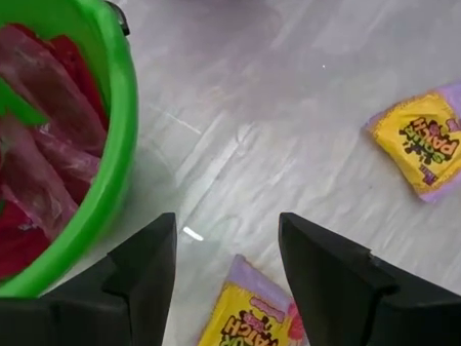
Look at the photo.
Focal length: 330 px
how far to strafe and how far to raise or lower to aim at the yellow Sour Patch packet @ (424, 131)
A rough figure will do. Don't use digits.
Right: sixteen centimetres / up: zero centimetres.

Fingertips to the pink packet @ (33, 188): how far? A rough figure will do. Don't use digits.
Seventeen centimetres.

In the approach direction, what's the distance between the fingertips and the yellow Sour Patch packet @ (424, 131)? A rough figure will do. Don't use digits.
Fifteen centimetres.

